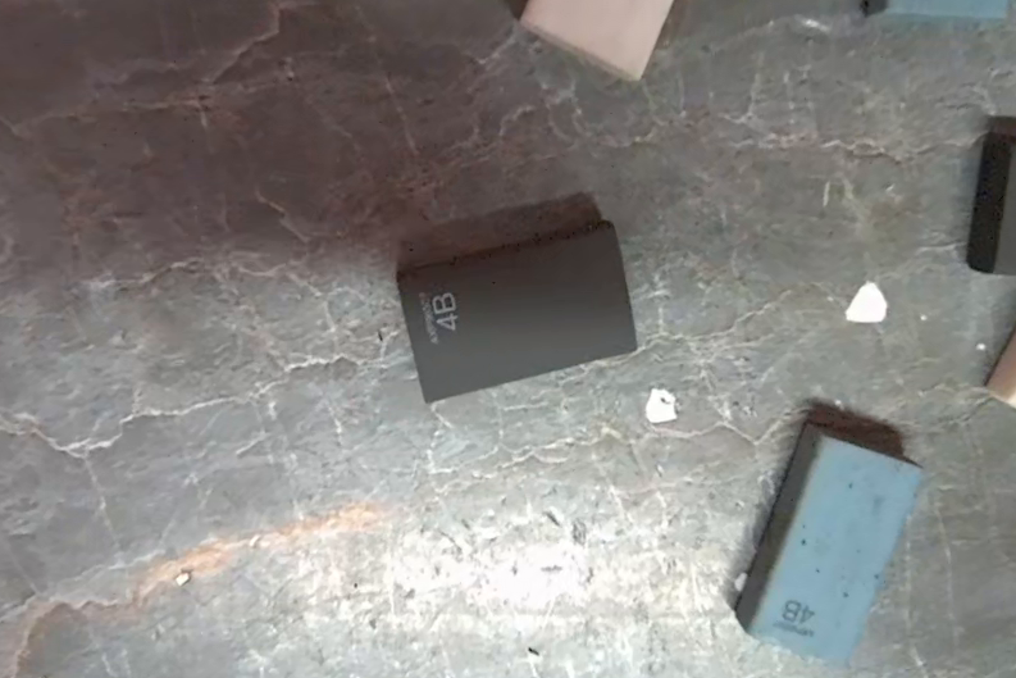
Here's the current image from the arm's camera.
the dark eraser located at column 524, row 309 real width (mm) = 24
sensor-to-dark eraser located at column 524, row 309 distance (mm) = 169
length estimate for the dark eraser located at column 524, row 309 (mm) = 43
